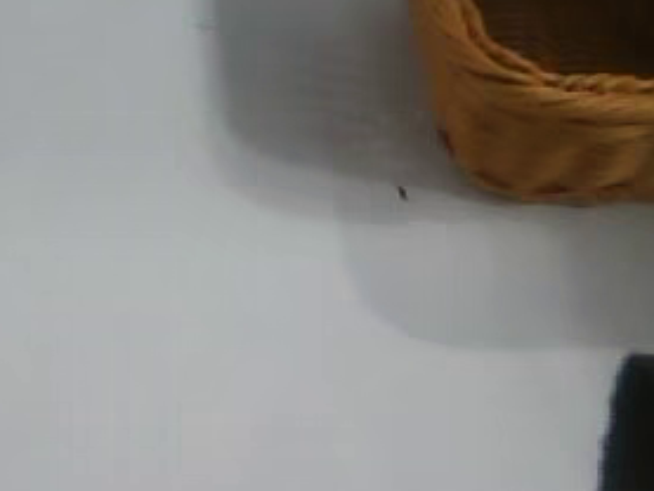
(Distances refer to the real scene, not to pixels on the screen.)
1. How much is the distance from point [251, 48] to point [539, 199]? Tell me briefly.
Point [539, 199] lies at a distance from point [251, 48] of about 13.9cm.
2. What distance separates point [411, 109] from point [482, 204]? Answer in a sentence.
The vector from point [411, 109] to point [482, 204] has a length of 5.4cm.
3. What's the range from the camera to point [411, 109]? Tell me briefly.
In camera coordinates, point [411, 109] has a depth of 51.0cm.
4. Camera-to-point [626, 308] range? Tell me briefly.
Measured from the camera, point [626, 308] is 46.5cm away.
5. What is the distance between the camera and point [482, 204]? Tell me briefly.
Point [482, 204] has a depth from the camera of 48.5cm.
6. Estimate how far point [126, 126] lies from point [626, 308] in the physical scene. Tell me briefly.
The real-world distance between point [626, 308] and point [126, 126] is approximately 20.2cm.
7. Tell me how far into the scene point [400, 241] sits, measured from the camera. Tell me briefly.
Measured from the camera, point [400, 241] is 46.7cm away.
